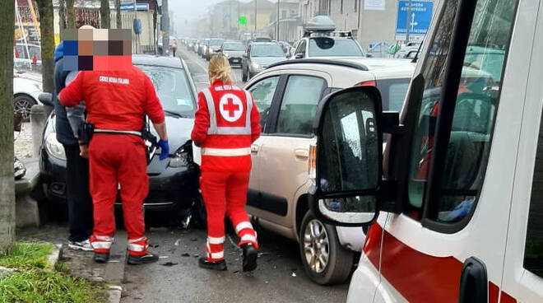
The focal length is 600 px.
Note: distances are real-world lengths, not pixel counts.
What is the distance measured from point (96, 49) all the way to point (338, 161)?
11.7ft

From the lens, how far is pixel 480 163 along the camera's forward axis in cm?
155

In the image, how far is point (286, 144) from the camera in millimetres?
5055

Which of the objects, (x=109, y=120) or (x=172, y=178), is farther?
(x=172, y=178)

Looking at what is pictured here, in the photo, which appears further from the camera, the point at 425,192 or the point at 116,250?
the point at 116,250

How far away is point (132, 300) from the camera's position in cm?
452

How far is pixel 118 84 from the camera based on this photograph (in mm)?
4770

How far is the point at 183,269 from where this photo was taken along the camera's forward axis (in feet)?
17.1

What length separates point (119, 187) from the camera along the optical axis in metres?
5.51

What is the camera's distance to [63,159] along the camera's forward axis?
19.7ft

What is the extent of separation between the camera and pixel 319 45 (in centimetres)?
1934

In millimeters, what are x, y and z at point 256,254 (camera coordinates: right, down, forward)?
(-123, 826, 4840)

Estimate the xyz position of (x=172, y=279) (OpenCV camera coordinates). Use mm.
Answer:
(-821, 1060, 4969)

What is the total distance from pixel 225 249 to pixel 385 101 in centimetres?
225

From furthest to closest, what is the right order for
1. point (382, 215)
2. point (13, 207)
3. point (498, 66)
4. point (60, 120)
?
point (60, 120), point (13, 207), point (382, 215), point (498, 66)

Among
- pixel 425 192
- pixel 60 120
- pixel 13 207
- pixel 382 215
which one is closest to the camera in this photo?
pixel 425 192

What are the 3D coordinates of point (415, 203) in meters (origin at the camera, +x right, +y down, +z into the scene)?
(0.44, 0.16, 1.83)

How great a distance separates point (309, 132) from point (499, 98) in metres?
3.56

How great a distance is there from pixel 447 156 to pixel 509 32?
409mm

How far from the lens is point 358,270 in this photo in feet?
7.52

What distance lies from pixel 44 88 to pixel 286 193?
5588mm

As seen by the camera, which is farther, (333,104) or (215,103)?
(215,103)

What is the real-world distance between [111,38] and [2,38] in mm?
1098
